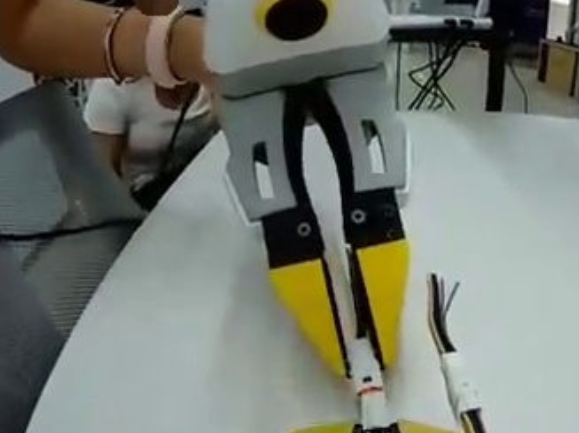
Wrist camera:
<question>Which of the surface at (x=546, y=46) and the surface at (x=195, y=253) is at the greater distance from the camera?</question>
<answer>the surface at (x=546, y=46)</answer>
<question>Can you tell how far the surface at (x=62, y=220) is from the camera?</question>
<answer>28.4 cm</answer>
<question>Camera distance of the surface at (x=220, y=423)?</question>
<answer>15.7 cm</answer>
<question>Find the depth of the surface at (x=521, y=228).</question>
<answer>25.2 cm</answer>
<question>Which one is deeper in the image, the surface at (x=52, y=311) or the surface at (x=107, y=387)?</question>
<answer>the surface at (x=52, y=311)</answer>
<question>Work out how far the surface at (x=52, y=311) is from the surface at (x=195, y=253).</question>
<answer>13.0 cm</answer>
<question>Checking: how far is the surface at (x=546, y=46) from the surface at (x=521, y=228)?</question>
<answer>525.7 cm</answer>
